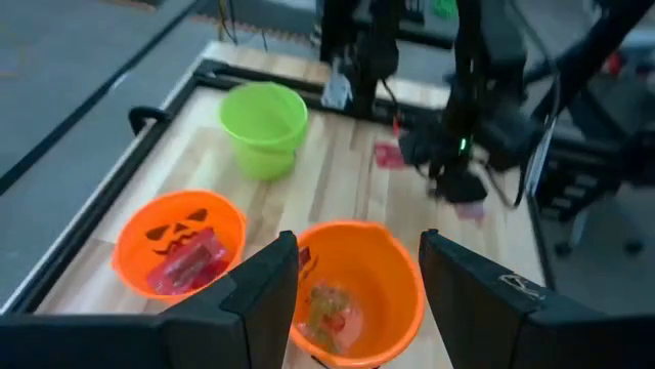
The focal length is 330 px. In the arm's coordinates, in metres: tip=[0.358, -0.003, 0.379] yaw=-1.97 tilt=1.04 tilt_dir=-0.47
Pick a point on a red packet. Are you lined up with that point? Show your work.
Red packet: at (197, 261)
Spot straight below the gripper: below the picture
Error right in the picture ≈ -0.160 m
Error up in the picture ≈ 0.164 m
Picture right, in the arm's axes = (cos(yaw), sin(yaw)) = (cos(-1.97), sin(-1.97)) = (-0.389, -0.921)
Picture up, in the arm's axes = (-sin(yaw), cos(yaw)) = (0.921, -0.389)
Move = error right · picture right + error up · picture up = -0.160 · (-0.389, -0.921) + 0.164 · (0.921, -0.389) = (0.213, 0.084) m
Goal = tip + move = (0.358, -0.003) + (0.213, 0.084) = (0.571, 0.081) m
Distance to move = √(0.213² + 0.084²) = 0.229 m
Lined up (within 0.02 m)? 0.229 ≥ 0.02, so no
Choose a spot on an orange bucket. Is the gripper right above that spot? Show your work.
Orange bucket: at (360, 260)
Spot straight below the gripper: below the picture
Error right in the picture ≈ 0.069 m
Error up in the picture ≈ 0.153 m
Picture right, in the arm's axes = (cos(yaw), sin(yaw)) = (cos(-1.97), sin(-1.97)) = (-0.389, -0.921)
Picture up, in the arm's axes = (-sin(yaw), cos(yaw)) = (0.921, -0.389)
Move = error right · picture right + error up · picture up = 0.069 · (-0.389, -0.921) + 0.153 · (0.921, -0.389) = (0.114, -0.123) m
Goal = tip + move = (0.358, -0.003) + (0.114, -0.123) = (0.472, -0.126) m
Distance to move = √(0.114² + (-0.123)²) = 0.168 m
Lined up (within 0.02 m)? 0.168 ≥ 0.02, so no
